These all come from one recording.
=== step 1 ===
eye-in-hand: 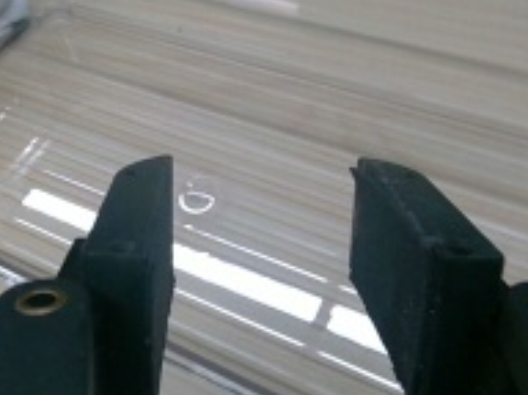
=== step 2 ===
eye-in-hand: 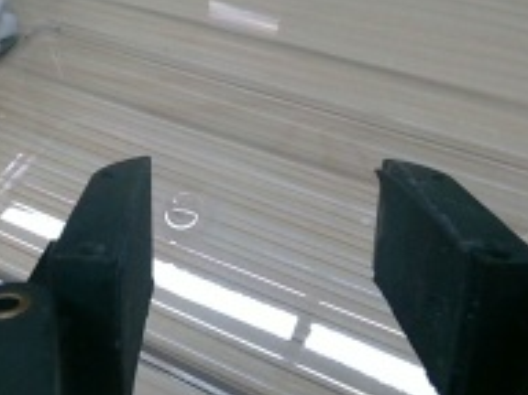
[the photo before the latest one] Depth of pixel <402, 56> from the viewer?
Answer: 25.8 centimeters from the camera.
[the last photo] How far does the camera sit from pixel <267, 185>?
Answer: I'd say 23.2 centimeters.
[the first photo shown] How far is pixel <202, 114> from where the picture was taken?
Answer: Its depth is about 24.3 centimeters.
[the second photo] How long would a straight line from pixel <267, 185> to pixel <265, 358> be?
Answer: I get 6.9 centimeters.
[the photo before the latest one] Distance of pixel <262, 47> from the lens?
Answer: 26.5 centimeters, roughly.
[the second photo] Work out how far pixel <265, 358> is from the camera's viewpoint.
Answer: 19.0 centimeters, roughly.
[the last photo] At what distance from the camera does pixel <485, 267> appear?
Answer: Estimated at 7.3 centimeters.
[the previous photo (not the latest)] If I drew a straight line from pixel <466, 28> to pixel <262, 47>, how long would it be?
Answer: 9.0 centimeters
